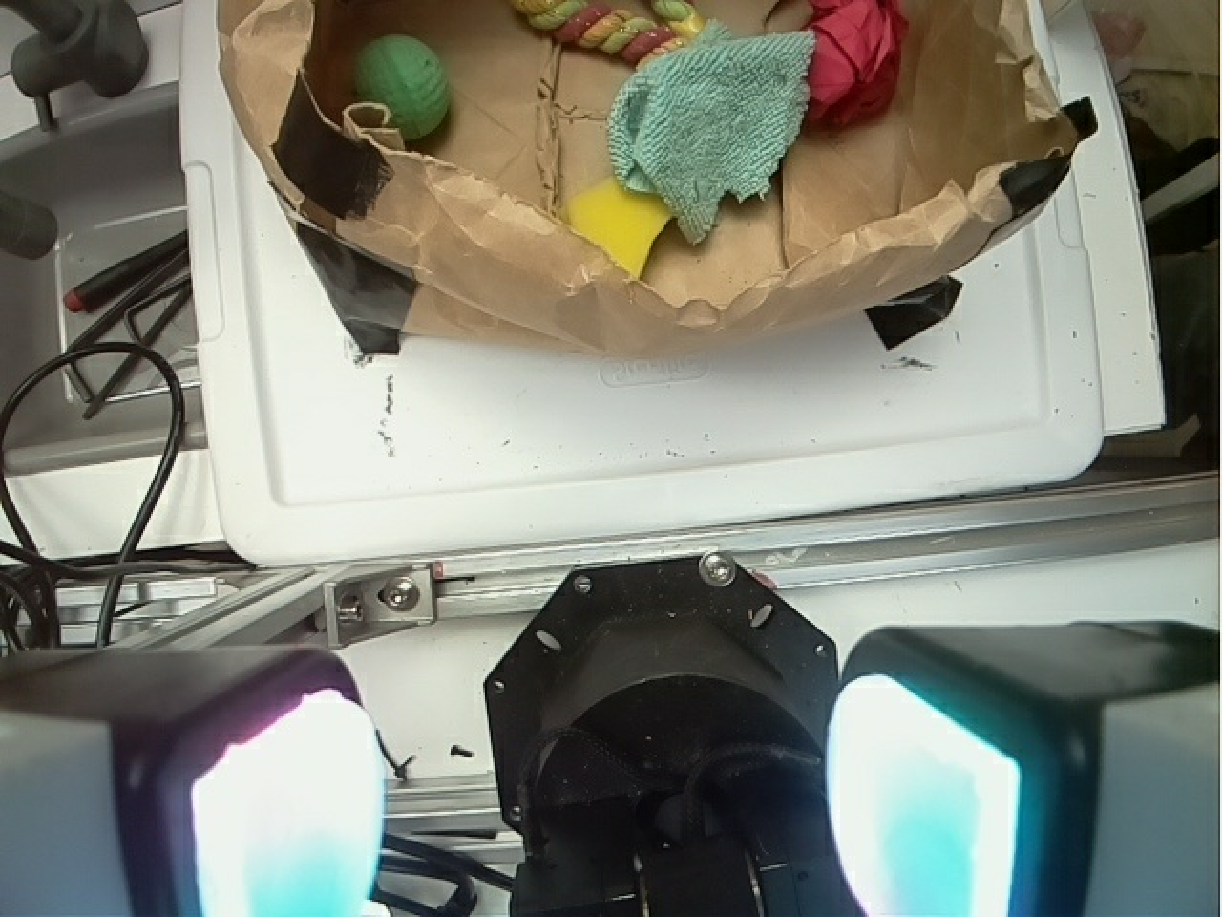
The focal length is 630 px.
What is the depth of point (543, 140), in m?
0.270
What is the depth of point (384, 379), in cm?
27.9
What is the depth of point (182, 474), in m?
0.291
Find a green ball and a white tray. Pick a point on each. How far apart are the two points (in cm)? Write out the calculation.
Green ball: at (401, 75), depth ≈ 24.9 cm
White tray: at (440, 447), depth ≈ 27.6 cm
Difference in the image plane ≈ 15.2 cm
Depth difference = 27.6 - 24.9 = 2.7 cm
Distance = √(difference in the image plane² + depth difference²) = √(15.2² + 2.7²) = 15.4 cm
